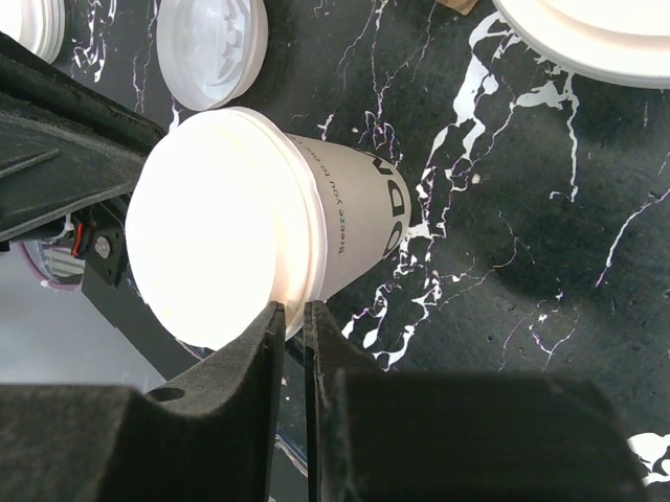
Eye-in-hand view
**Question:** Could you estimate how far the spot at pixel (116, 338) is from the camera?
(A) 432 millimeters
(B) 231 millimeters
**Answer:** A

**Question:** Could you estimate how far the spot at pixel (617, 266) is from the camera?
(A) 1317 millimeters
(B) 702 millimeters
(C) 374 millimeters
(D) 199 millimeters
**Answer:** D

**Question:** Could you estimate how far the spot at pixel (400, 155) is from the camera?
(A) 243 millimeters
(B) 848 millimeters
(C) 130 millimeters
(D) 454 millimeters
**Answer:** A

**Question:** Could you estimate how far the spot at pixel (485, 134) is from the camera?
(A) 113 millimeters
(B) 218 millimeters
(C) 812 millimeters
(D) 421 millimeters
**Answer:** B

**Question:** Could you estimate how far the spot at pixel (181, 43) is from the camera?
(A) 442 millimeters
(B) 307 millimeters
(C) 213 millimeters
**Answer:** B

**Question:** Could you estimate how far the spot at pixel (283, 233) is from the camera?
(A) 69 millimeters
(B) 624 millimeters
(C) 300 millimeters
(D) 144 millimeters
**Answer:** D

